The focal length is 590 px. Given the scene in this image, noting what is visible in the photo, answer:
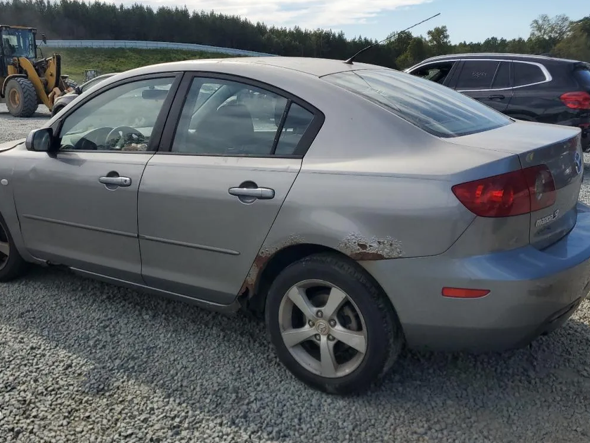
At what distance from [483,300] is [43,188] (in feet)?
9.28

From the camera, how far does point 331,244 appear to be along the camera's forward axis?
8.97 feet

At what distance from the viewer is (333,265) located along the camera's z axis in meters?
2.76

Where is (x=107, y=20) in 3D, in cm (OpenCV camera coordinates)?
(-2211, -2366, 6886)

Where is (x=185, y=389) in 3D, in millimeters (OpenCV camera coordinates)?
(-556, 855, 2981)

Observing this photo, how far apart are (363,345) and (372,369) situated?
12cm

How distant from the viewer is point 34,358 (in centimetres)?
325

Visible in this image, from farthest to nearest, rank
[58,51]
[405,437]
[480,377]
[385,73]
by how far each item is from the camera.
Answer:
[58,51] → [385,73] → [480,377] → [405,437]

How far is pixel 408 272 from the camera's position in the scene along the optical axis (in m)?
2.60

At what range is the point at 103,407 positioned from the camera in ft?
9.23

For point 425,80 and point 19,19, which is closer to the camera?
point 425,80

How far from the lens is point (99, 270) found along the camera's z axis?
3720 millimetres

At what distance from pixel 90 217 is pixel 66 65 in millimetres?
50941

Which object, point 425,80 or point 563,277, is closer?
point 563,277

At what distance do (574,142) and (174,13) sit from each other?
73.3 meters

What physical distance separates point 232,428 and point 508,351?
1.63 m

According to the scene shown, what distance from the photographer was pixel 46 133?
3.77m

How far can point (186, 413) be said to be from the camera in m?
2.78

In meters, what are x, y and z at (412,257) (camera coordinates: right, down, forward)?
(0.51, 0.16, 2.58)

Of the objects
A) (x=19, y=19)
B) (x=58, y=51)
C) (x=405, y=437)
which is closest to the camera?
(x=405, y=437)

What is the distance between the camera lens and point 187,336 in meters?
3.55

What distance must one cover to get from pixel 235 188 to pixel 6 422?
1.54 meters

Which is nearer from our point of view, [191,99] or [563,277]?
[563,277]
